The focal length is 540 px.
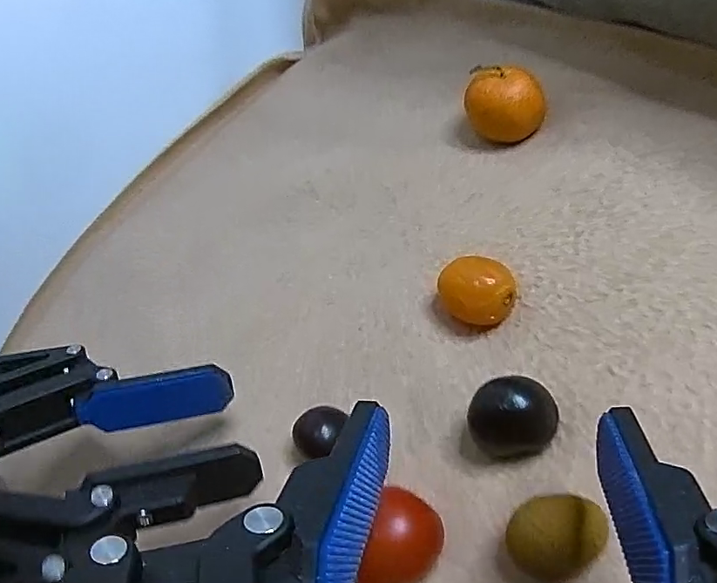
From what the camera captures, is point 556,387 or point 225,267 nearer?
point 556,387

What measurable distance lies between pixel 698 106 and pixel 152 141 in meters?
0.341

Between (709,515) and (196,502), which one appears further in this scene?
(196,502)

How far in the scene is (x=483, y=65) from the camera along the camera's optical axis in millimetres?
269

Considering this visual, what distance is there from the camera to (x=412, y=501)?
0.142 metres

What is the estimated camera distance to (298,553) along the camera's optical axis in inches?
3.00

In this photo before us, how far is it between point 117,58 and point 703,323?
1.188 ft

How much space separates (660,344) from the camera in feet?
0.491

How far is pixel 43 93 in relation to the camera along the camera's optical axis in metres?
0.293

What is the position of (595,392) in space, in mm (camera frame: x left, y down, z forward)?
(-73, 32, 153)

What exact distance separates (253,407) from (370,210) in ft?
0.334

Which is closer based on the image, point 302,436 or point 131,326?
point 302,436

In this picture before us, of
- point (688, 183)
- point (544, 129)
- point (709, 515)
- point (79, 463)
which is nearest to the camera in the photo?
point (709, 515)

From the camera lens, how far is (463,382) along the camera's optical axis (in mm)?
179

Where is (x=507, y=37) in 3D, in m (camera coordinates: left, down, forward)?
(-0.077, -0.143, 0.268)

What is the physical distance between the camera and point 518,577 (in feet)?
0.439

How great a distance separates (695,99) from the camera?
0.190 meters

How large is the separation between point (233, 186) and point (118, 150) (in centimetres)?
11.0

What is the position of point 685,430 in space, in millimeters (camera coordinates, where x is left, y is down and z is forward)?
(-93, 42, 132)

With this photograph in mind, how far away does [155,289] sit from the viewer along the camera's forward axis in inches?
11.46

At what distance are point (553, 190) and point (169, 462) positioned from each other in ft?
0.563

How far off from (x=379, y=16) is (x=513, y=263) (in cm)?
23.6

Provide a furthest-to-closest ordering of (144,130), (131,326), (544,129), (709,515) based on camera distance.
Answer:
(144,130)
(131,326)
(544,129)
(709,515)
